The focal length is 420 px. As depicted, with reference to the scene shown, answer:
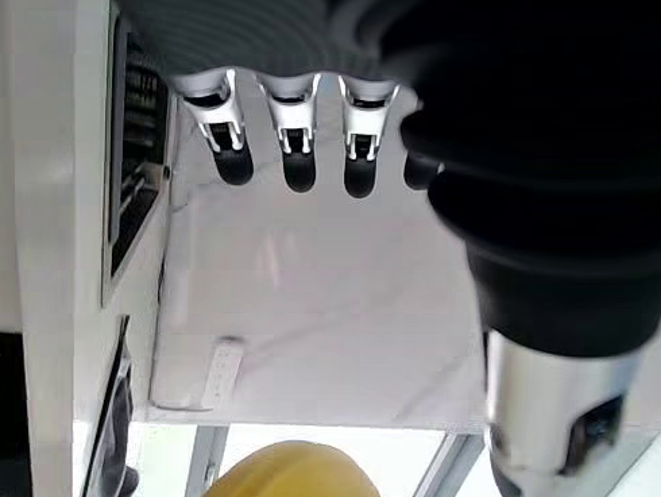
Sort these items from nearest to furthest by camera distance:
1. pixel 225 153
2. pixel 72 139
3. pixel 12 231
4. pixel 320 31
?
pixel 320 31
pixel 225 153
pixel 72 139
pixel 12 231

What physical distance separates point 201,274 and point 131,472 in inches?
16.13

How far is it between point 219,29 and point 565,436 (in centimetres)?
8.8

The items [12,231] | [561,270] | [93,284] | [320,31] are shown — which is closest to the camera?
[561,270]

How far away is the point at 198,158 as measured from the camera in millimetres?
836

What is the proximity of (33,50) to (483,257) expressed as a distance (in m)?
0.312

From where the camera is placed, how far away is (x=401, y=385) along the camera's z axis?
1.181 m

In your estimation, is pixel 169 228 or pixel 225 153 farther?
pixel 169 228

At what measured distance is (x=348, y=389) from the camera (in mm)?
1159

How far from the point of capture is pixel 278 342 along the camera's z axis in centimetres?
105.7

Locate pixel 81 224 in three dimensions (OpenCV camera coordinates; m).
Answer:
(-0.188, -0.017, 0.336)

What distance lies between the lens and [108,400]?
0.538m

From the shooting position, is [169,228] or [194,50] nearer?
[194,50]

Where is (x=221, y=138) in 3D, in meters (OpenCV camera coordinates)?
(-0.040, -0.040, 0.160)

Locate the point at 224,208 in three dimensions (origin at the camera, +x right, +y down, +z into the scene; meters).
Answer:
(-0.217, -0.081, 0.887)

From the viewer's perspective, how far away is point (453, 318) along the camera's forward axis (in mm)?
1097

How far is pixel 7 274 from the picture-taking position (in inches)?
13.89

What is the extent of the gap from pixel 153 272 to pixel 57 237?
0.534 meters

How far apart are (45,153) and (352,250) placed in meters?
0.722

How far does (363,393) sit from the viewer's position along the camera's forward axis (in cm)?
117.5

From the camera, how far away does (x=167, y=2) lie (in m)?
0.071

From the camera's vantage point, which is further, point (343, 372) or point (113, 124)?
point (343, 372)

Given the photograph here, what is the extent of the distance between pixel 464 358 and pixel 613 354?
1.211 m
